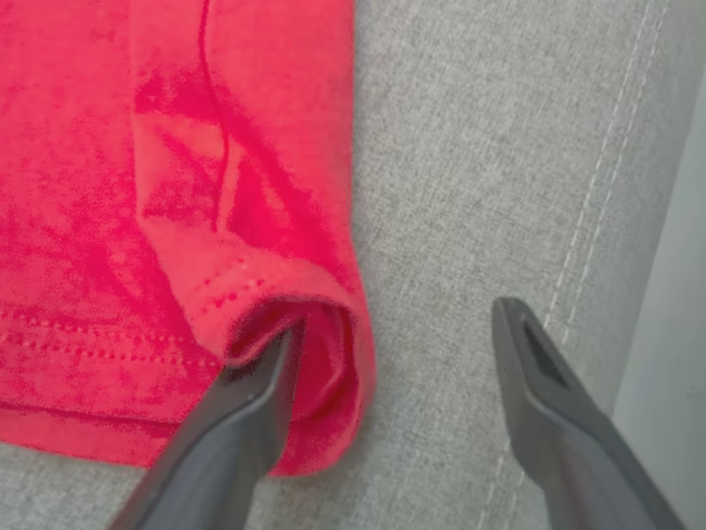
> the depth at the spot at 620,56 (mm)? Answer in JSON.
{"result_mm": 175}
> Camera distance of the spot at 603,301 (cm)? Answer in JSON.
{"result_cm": 14.8}
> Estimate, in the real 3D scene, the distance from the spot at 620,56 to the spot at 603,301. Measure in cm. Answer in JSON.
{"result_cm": 8.5}
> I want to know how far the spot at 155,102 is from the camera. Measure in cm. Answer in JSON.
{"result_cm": 13.6}
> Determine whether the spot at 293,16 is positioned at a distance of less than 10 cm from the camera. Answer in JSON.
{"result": false}
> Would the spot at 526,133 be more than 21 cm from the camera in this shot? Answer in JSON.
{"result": false}
